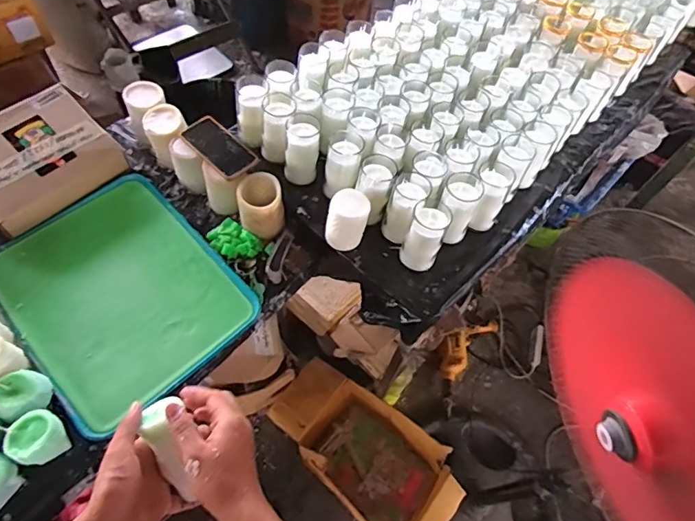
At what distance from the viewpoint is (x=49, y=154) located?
35.55 inches

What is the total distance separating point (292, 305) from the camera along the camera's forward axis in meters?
1.24

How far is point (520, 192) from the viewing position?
1020mm

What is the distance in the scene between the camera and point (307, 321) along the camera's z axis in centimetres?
124.1

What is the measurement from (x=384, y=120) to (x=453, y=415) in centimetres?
93.8

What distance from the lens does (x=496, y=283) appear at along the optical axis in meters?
1.71

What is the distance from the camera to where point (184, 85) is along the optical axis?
5.469ft

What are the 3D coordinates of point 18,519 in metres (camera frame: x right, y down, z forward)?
(-0.472, 0.371, 0.712)

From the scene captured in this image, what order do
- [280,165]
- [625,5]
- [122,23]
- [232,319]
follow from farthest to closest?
[122,23]
[625,5]
[280,165]
[232,319]

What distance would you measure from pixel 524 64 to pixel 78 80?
6.319 ft

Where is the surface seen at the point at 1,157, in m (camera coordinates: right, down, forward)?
(-0.633, -0.190, 0.876)

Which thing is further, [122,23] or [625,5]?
[122,23]

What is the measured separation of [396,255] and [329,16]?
4.549 feet

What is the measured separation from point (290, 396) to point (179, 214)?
60.5 cm

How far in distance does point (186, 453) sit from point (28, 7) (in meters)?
1.43

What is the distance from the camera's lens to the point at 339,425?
1400mm

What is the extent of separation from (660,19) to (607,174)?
0.44m

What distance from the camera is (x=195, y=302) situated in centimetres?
87.5

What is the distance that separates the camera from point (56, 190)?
2.967 feet

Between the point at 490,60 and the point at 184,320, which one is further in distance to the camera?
the point at 490,60

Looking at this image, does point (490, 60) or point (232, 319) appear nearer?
point (232, 319)

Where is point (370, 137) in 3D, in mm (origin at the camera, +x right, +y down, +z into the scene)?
(43, -234, 913)

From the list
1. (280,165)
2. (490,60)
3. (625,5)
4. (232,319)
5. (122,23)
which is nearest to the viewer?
(232,319)
